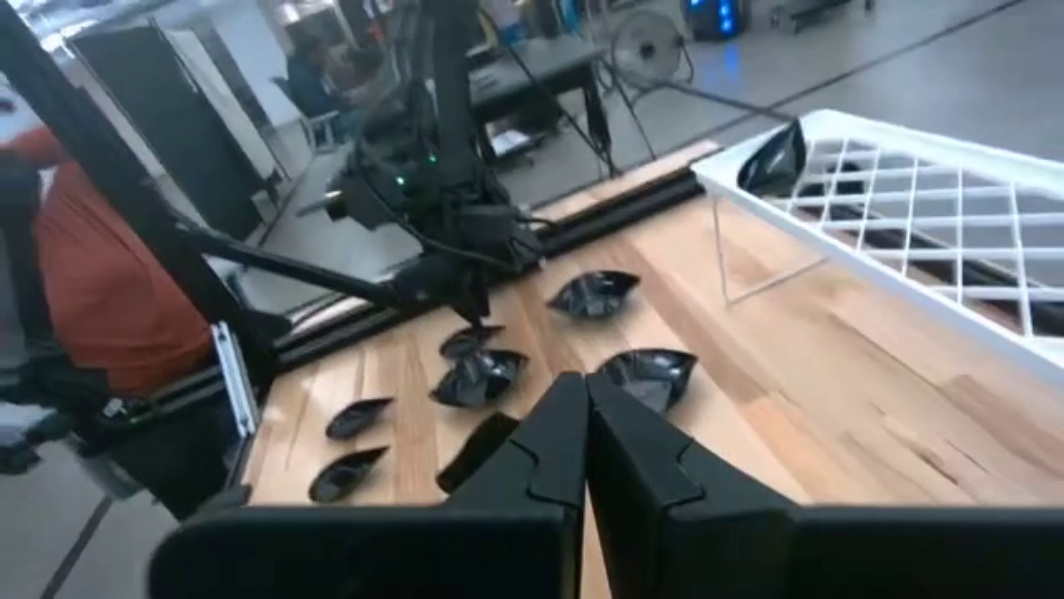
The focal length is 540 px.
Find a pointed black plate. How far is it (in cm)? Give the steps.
Pixel: (356, 416)
Endpoints: (330, 437), (382, 398)
Size in the image = √((382 − 330)² + (437 − 398)²) = 65 px
Real size ≈ 7.3 cm
Depth = focal length × real size / size in the image = 540 × 7.3 / 65 = 60.6 cm
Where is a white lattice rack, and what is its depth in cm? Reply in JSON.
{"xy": [858, 198], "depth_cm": 37.9}
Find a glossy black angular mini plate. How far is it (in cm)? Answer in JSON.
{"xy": [649, 373], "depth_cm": 49.9}
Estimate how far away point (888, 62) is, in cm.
308.5
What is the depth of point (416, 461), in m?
0.552
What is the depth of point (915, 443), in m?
0.368
